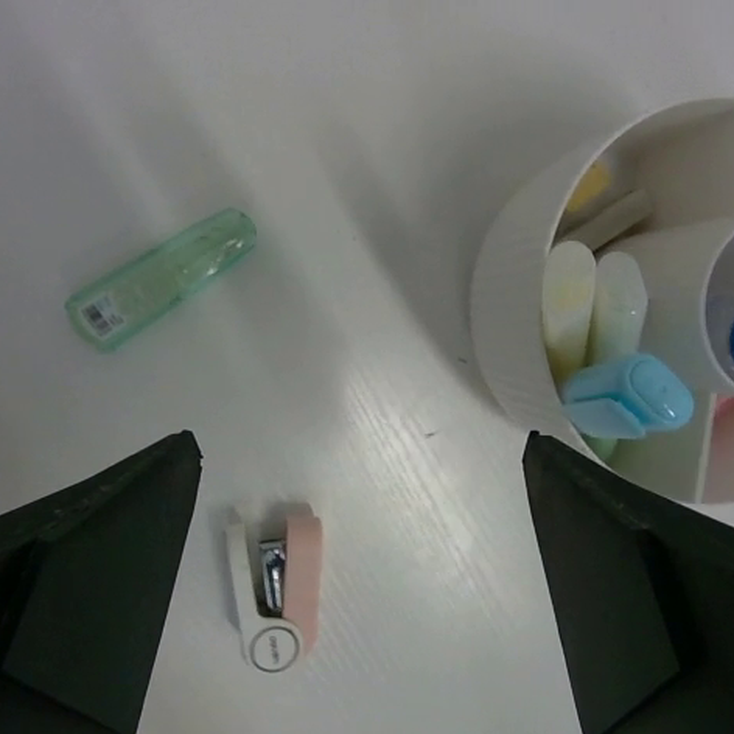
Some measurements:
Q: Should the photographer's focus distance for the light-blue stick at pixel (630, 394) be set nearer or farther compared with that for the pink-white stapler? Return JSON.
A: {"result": "nearer"}
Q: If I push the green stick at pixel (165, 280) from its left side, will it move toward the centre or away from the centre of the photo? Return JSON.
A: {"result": "toward the centre"}
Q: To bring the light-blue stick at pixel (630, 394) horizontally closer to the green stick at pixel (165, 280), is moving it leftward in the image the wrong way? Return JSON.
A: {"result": "no"}
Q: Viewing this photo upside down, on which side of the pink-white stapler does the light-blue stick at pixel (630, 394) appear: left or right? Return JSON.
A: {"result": "left"}
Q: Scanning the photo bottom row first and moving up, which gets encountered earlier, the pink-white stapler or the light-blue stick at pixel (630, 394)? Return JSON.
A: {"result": "the pink-white stapler"}
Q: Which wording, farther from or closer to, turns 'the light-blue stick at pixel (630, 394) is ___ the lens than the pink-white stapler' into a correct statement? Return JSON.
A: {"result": "closer to"}
